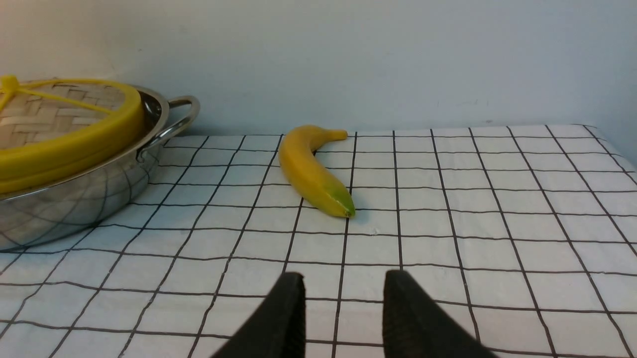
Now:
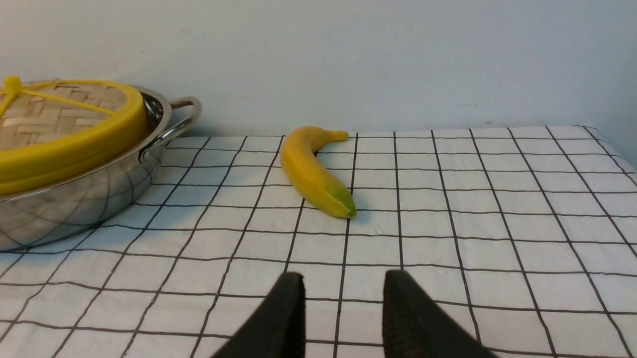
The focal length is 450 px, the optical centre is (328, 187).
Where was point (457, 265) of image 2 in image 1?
[456, 265]
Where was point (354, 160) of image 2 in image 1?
[353, 159]
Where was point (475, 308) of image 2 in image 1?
[474, 308]
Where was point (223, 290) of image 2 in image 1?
[221, 290]
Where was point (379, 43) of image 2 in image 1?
[379, 42]
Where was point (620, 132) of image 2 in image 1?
[620, 131]
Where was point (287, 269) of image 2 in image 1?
[286, 269]
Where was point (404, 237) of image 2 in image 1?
[403, 237]
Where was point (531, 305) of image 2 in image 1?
[531, 305]
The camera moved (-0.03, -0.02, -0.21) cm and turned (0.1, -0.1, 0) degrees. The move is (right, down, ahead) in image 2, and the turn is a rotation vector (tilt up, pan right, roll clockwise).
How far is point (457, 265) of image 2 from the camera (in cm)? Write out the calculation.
Same point in image 1: (456, 265)
Lens distortion: small
Corrected for the turn = (456, 265) rotated by (-0.1, 0.1, 0) degrees = (457, 266)
Shift in y = 266 - 265 = 1 px, too small to triangulate
Depth by eye ~ 37.1 cm
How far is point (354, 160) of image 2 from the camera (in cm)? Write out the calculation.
Same point in image 1: (353, 159)
Lens distortion: small
Corrected for the turn = (353, 159) rotated by (-0.1, 0.1, 0) degrees = (354, 160)
Shift in x = 354 - 354 = 0 px, too small to triangulate
Depth by eye ~ 53.2 cm
